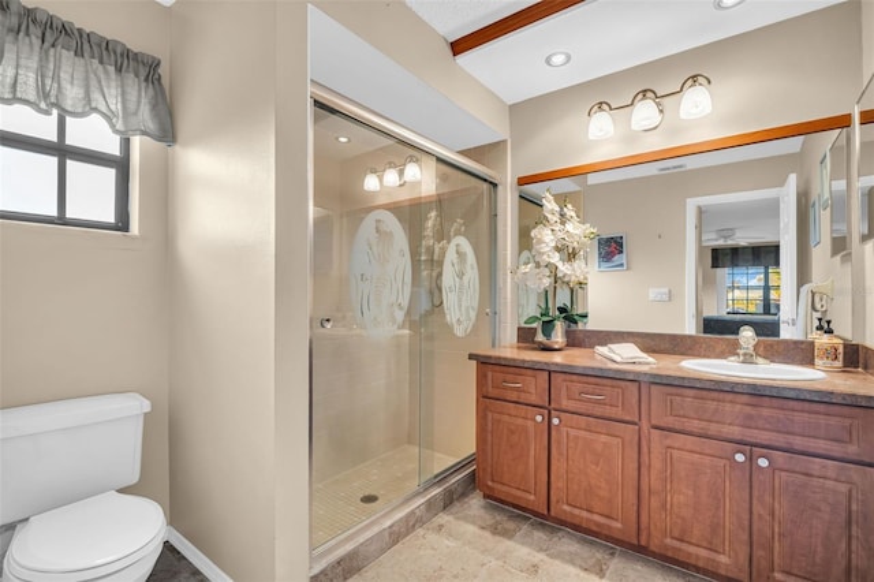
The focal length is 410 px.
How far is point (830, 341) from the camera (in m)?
1.789
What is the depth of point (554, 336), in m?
2.395
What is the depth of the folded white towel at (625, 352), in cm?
200.2
